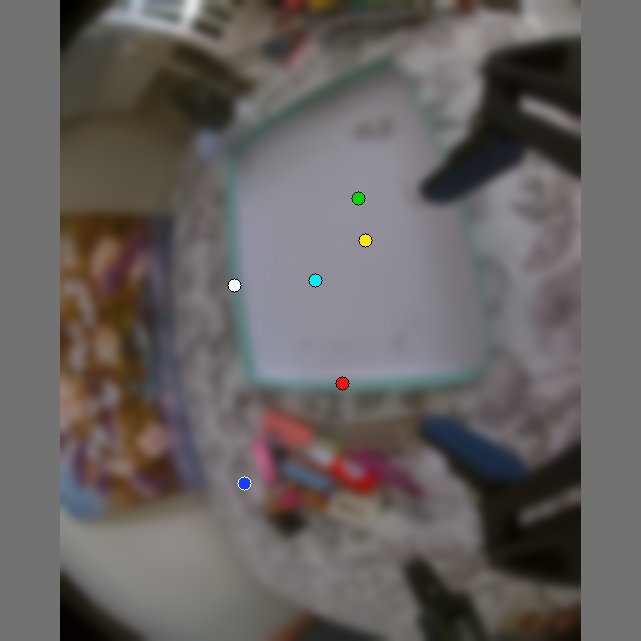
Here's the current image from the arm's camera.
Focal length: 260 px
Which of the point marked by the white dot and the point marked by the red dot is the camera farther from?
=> point marked by the white dot
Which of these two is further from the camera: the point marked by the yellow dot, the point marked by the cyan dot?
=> point marked by the cyan dot
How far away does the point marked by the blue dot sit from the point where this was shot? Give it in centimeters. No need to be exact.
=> 36
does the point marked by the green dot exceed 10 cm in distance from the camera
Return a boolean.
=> True
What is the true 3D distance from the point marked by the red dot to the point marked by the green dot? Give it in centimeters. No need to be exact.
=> 16
